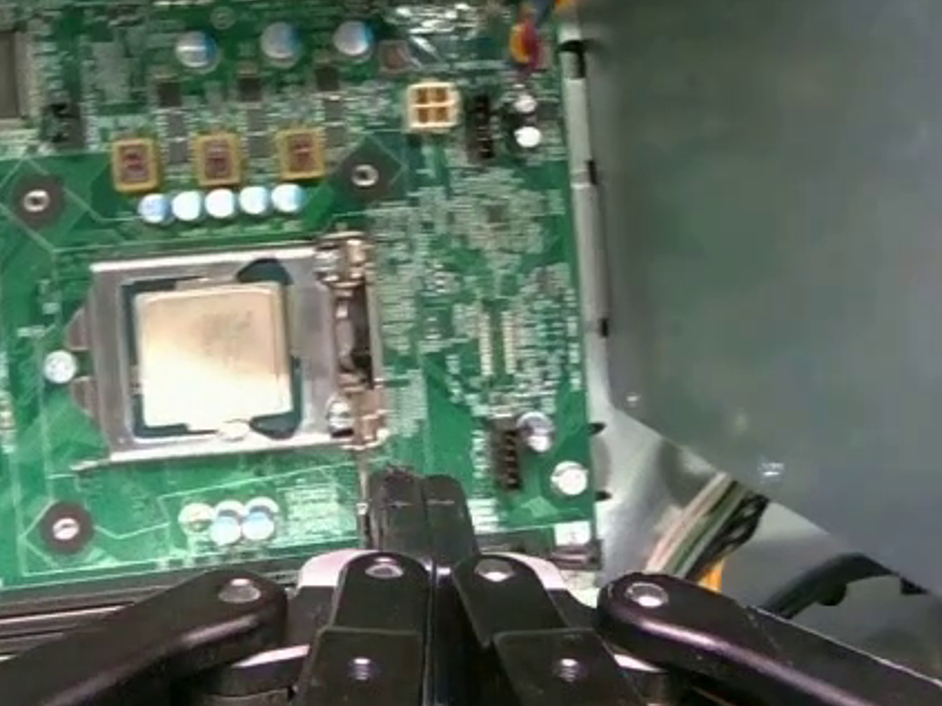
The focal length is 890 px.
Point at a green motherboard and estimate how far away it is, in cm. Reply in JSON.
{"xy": [7, 159], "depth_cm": 20.0}
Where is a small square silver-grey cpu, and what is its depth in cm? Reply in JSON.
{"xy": [205, 355], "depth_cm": 19.9}
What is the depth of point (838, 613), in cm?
23.1
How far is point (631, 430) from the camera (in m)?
0.224
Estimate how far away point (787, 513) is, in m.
0.229
